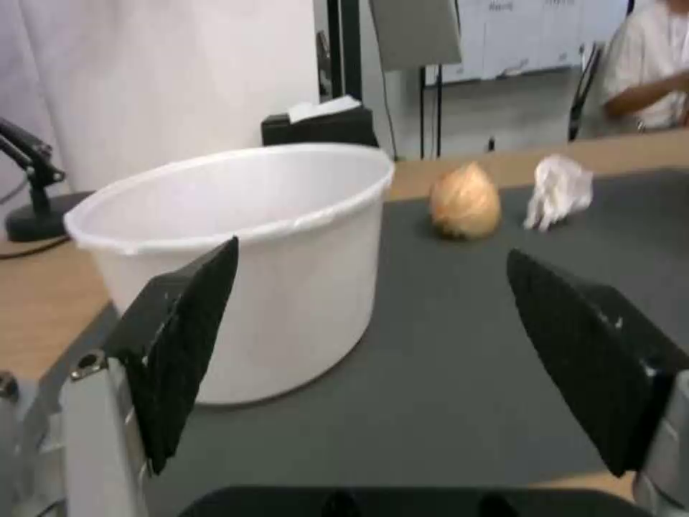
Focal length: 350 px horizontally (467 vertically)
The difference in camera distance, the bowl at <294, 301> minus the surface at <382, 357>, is -2 inches.
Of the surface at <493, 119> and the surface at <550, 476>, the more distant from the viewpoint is the surface at <493, 119>.
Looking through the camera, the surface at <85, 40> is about 27 inches away.
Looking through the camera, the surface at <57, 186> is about 29 inches away.
